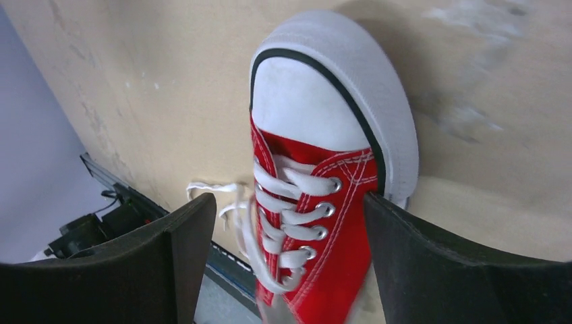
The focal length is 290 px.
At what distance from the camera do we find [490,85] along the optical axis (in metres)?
0.11

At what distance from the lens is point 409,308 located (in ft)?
0.30

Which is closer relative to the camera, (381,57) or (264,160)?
(381,57)

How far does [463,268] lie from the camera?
0.06m

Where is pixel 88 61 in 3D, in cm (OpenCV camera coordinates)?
(-27.3, -14.2, 38.8)

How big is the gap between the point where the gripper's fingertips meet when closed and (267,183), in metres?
0.01

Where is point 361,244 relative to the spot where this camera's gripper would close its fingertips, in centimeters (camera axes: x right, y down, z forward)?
(4.1, 2.8, 1.5)

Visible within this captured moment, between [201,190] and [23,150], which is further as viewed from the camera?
[23,150]

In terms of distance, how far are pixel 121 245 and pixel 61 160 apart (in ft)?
2.62

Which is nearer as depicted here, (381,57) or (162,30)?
(381,57)

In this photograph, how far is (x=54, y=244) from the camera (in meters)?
0.47

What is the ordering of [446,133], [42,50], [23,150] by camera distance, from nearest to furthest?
[446,133] → [42,50] → [23,150]

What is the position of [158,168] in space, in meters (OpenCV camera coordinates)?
(-0.194, 0.002, 0.424)

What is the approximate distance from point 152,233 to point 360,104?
0.09 metres

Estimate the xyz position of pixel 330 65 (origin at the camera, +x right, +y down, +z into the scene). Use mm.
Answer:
(15, -39, 111)

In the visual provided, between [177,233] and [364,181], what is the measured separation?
84 millimetres

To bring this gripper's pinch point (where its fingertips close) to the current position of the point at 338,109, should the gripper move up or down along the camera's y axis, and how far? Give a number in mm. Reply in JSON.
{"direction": "up", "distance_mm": 39}

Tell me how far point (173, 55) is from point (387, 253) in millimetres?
231

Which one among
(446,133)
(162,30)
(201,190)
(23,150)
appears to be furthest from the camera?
(23,150)

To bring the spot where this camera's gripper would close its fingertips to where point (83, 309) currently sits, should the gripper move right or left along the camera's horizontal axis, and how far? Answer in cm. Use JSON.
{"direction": "left", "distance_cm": 4.0}

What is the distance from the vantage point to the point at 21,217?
67.0cm

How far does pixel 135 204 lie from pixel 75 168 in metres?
0.28

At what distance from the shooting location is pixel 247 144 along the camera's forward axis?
24.3 cm

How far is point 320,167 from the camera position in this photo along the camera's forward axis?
0.14 m

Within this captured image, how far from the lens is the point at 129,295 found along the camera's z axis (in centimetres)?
7.1

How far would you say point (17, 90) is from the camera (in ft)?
1.99

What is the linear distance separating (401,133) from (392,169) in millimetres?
16
